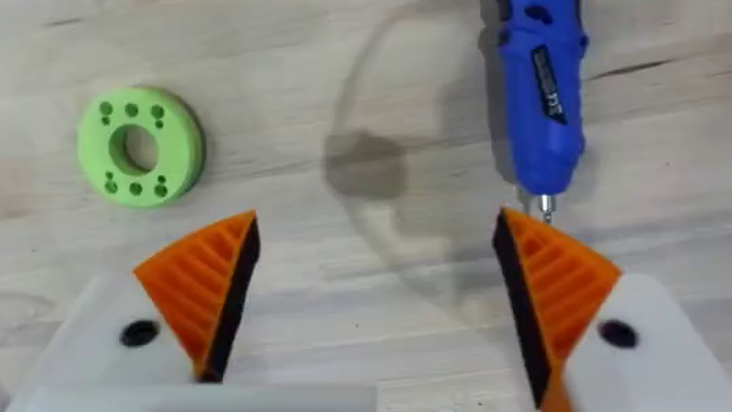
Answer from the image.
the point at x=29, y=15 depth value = 36.7 centimeters
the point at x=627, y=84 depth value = 34.4 centimeters
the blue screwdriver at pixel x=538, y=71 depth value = 30.7 centimeters
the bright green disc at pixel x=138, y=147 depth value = 38.4 centimeters
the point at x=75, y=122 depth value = 38.4 centimeters
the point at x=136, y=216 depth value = 39.9 centimeters
